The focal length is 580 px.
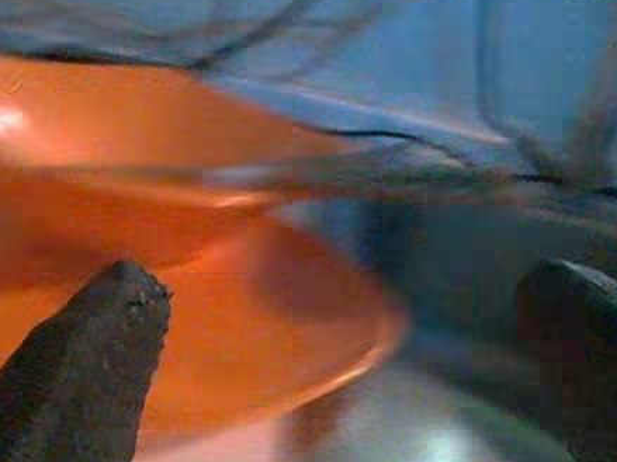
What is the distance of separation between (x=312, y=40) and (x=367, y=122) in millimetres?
101

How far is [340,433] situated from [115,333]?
0.144m

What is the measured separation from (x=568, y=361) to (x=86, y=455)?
0.071 m

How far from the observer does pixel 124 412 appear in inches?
3.11

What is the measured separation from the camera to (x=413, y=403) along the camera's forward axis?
0.769 ft

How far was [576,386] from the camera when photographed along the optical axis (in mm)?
85

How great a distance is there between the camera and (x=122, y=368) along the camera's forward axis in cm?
7.9

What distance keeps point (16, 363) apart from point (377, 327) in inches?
7.31

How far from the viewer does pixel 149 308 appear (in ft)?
0.294

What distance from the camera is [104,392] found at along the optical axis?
0.237 ft

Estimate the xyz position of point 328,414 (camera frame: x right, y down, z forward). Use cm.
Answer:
(0.7, 6.9, 20.8)

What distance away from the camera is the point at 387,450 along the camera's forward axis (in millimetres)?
203

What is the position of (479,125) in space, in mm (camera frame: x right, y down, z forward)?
(178, -108, 591)

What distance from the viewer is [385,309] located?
254 mm

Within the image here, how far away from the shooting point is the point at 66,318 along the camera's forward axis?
78 millimetres

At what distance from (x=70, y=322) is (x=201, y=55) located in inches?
21.06

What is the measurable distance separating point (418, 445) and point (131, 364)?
15.9 cm

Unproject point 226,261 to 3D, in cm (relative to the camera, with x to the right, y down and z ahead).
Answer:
(-4.1, 1.6, 28.6)
